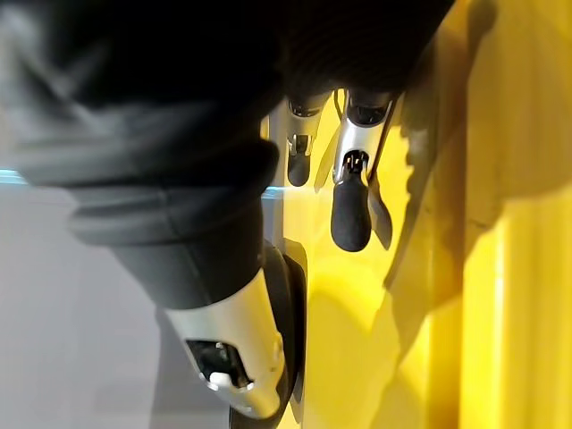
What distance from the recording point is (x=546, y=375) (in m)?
0.075

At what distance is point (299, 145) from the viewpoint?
148 mm

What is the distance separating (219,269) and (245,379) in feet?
0.257

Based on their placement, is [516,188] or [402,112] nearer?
[516,188]

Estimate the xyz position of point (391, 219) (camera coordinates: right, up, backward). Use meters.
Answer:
(0.049, 0.002, -0.116)

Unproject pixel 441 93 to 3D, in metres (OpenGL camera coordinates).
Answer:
(0.049, 0.040, -0.082)

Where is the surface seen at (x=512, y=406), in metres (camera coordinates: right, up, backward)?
(0.073, -0.057, -0.083)

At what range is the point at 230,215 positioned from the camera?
0.070m

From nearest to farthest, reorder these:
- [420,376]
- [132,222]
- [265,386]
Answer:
[132,222]
[420,376]
[265,386]

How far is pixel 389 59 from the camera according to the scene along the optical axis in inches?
2.88

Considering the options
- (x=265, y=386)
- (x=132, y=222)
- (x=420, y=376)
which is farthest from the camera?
(x=265, y=386)

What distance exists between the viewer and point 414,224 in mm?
101

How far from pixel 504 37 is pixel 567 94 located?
0.066 ft

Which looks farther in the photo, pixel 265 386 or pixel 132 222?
pixel 265 386

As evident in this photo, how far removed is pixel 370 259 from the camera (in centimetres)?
13.1

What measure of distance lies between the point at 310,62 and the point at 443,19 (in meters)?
0.041

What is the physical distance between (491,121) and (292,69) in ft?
0.181

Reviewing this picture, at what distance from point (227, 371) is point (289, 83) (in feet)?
0.392

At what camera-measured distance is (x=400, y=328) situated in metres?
0.109

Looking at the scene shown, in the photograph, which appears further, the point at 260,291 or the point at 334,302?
the point at 334,302

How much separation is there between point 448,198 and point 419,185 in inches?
0.53

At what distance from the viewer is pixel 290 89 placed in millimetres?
79

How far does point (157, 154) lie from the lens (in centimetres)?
5.8
